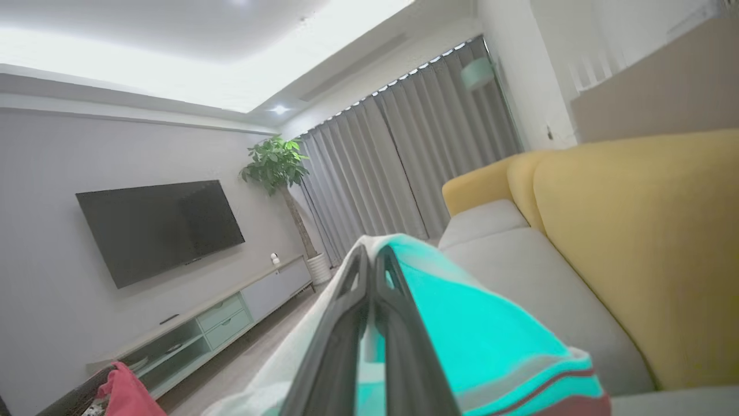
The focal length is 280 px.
### For the potted plant and the wall-mounted television, which is farther from the camera?
the potted plant

### Measure how far the potted plant and the wall-mounted television are from each other. Measure in m. Round it.
1.5 m

### With the gripper opened to 0.92 m, will the wall-mounted television fit between the fingers? (Y/N)
Y

### How long is the wall-mounted television physically, in m? Round it.
1.2 m

